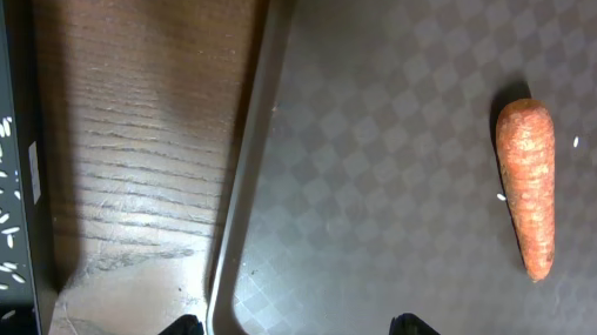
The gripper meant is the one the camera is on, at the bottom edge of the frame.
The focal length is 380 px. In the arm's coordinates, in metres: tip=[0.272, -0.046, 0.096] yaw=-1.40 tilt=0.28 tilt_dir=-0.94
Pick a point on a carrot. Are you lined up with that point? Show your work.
Carrot: pixel (524, 135)
Where the gripper would land: (241, 202)
Error right in the image ~ 0.140 m
Error up in the image ~ 0.033 m
Image right, in the arm's axes = (cos(yaw), sin(yaw)) = (cos(-1.40), sin(-1.40)) = (0.170, -0.985)
Image up, in the arm's axes = (-sin(yaw), cos(yaw)) = (0.985, 0.170)
Move = error right * image right + error up * image up = 0.140 * (0.170, -0.985) + 0.033 * (0.985, 0.170) = (0.056, -0.132) m
Goal = tip + move = (0.272, -0.046) + (0.056, -0.132) = (0.328, -0.178) m
Distance to move = sqrt(0.056**2 + (-0.132)**2) = 0.143 m
Lined up (within 0.02 m)? 0.143 >= 0.02, so no
